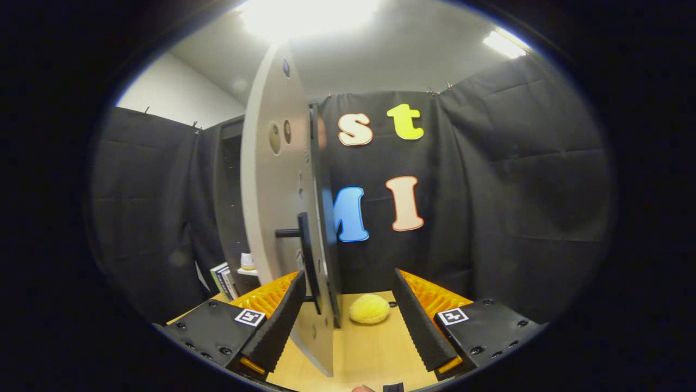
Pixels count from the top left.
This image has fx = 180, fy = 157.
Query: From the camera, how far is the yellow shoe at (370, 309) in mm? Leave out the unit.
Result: 561
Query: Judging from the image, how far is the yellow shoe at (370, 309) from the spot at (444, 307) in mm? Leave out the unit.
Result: 615
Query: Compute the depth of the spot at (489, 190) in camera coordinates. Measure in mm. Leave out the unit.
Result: 720
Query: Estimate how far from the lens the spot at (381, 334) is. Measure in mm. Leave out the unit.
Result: 475
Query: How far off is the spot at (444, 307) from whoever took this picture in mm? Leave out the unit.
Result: 83
